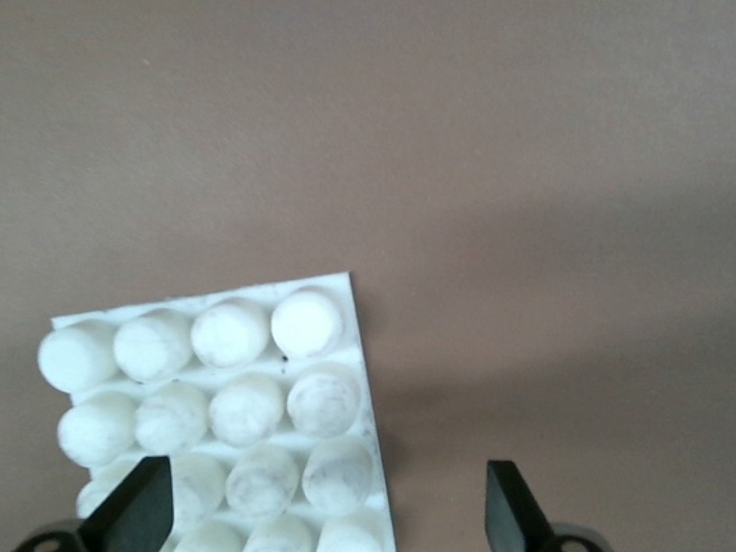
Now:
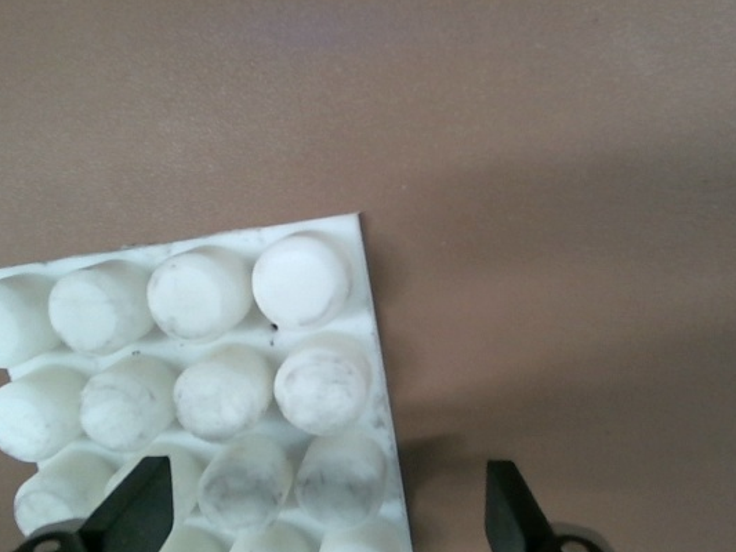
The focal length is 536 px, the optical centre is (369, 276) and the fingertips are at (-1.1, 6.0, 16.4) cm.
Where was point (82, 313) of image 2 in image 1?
[141, 350]
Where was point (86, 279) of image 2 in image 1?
[144, 324]
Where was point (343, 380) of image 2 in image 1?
[339, 397]
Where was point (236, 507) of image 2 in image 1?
[257, 499]
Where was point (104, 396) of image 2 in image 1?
[155, 414]
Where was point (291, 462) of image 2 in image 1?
[298, 463]
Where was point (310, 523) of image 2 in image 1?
[313, 511]
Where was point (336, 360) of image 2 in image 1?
[334, 383]
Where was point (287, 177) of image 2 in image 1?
[295, 245]
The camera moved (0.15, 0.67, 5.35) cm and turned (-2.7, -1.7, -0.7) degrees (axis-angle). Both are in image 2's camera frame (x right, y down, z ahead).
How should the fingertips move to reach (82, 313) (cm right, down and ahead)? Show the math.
Match in image 1: (141, 350)
Lens distortion: small
Without the rotation = (141, 350) rotated by (2.7, 1.7, 0.7) degrees = (160, 321)
Disparity in x = 160 - 82 = 78 px
Pixels from centre = 160 - 369 = -209 px
Depth = (focal length * move right - pixels from centre * move ahead) / disparity = (536 * 0.15 - (-209) * 5.35) / 78 = (80.4 - (-1118.15)) / 78 = 1198.55 / 78 = 15.4 cm
Right of the camera = (x - centre x) * depth / focal length = (82 - 369) * 15.4 / 536 = -8.2 cm
Down from the camera = (y - centre y) * depth / focal length = (313 - 276) * 15.4 / 536 = 1.1 cm
From the fingertips = (right, down, depth) - fingertips = (-8.2, 1.1, 15.4) - (-1.1, 6.0, 16.4) = (-7.1, -4.9, -1.0) cm
Between the fingers? no
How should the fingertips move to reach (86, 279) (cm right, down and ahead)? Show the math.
Match in image 1: (144, 324)
Lens distortion: small
Without the rotation = (144, 324) rotated by (2.7, 1.7, 0.7) degrees = (163, 296)
Disparity in x = 163 - 86 = 77 px
Pixels from centre = 163 - 369 = -206 px
Depth = (focal length * move right - pixels from centre * move ahead) / disparity = (536 * 0.15 - (-206) * 5.35) / 77 = (80.4 - (-1102.1)) / 77 = 1182.5 / 77 = 15.4 cm
Right of the camera = (x - centre x) * depth / focal length = (86 - 369) * 15.4 / 536 = -8.1 cm
Down from the camera = (y - centre y) * depth / focal length = (279 - 276) * 15.4 / 536 = 0.1 cm
From the fingertips = (right, down, depth) - fingertips = (-8.1, 0.1, 15.4) - (-1.1, 6.0, 16.4) = (-7.0, -5.9, -1.0) cm
Between the fingers? no
